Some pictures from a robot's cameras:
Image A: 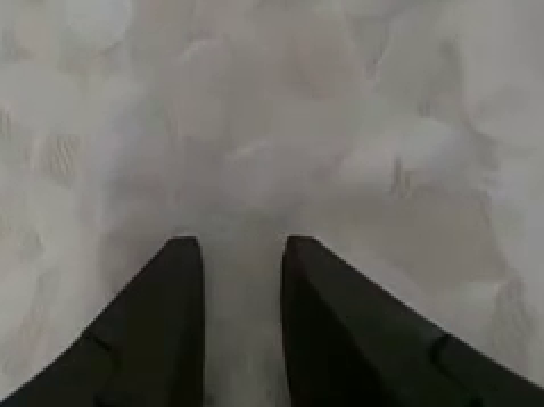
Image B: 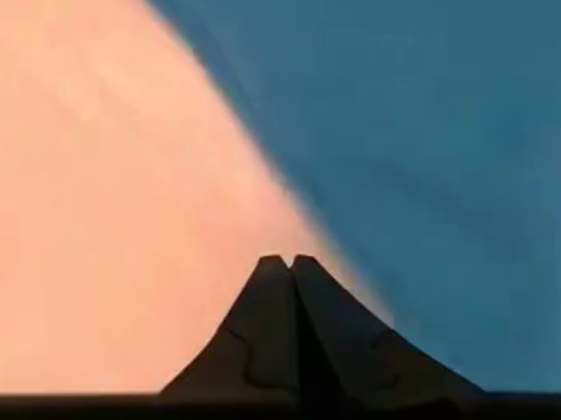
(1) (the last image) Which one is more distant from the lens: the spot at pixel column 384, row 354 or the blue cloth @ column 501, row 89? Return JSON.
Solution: {"estimate": "blue cloth @ column 501, row 89"}
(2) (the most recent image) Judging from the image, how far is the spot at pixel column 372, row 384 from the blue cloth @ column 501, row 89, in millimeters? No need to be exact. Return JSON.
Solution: {"estimate_mm": 121}
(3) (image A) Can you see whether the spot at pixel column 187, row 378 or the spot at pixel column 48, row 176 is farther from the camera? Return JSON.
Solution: {"estimate": "spot at pixel column 48, row 176"}
